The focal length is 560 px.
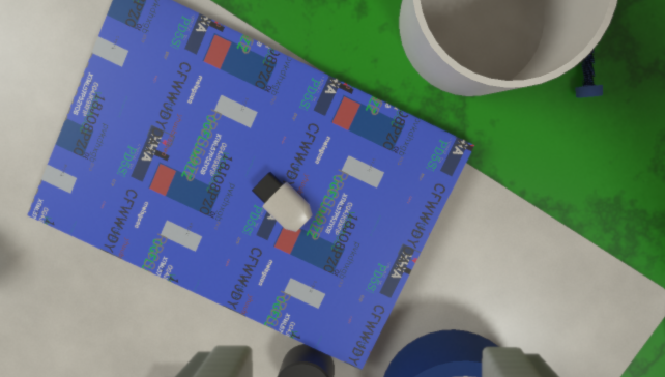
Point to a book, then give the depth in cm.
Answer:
[202,153], 34.7 cm

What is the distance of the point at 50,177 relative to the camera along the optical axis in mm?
355

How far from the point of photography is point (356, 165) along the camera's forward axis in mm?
342

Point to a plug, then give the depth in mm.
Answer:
(283, 202), 336 mm

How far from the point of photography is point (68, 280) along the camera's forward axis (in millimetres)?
375

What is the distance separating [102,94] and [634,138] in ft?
1.082

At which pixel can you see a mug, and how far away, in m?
[506,11], 0.334 m

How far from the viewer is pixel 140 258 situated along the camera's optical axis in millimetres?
358

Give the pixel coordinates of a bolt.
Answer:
(588, 79)

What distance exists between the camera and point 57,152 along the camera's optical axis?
1.156ft

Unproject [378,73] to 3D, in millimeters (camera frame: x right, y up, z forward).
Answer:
(29, 72, 348)

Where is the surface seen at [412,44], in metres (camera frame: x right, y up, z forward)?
(0.043, 0.076, 0.295)

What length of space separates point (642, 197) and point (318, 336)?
0.224 metres

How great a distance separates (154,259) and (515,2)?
27.3 cm

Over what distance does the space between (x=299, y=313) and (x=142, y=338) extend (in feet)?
0.361

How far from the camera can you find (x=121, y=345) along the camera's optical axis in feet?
1.243

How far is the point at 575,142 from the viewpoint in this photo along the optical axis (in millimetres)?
345

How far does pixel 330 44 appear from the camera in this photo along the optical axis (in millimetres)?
347
